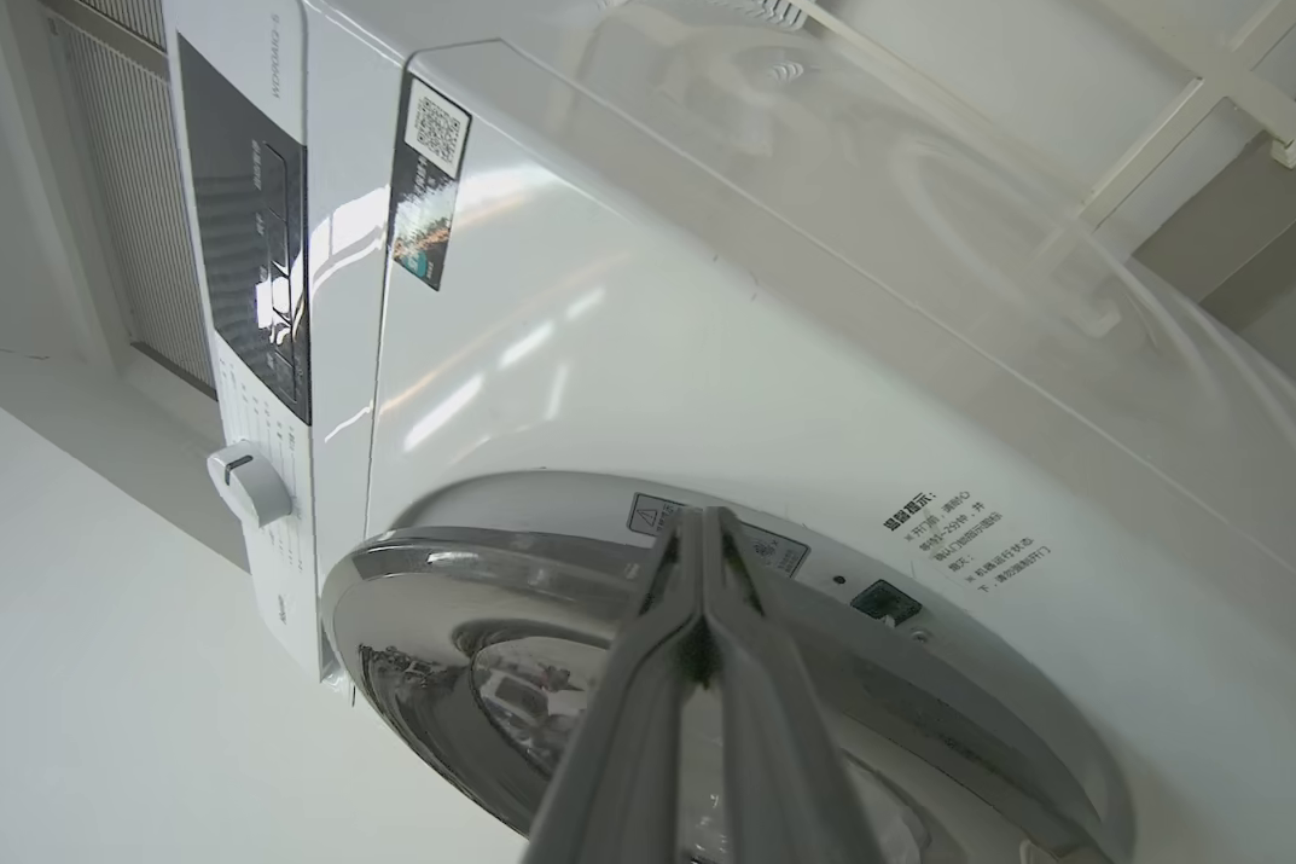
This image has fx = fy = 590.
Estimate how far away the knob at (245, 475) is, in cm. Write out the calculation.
Actual span ≈ 5.2 cm
Endpoints: (230, 444), (270, 524)
Span in the image = √((270 − 230)² + (524 − 444)²) = 89 px
Distance from the camera = focal length × actual span / span in the image = 590 × 5.2 / 89 = 34.5 cm
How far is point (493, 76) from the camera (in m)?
0.176
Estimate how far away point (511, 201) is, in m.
0.176
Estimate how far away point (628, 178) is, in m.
0.172
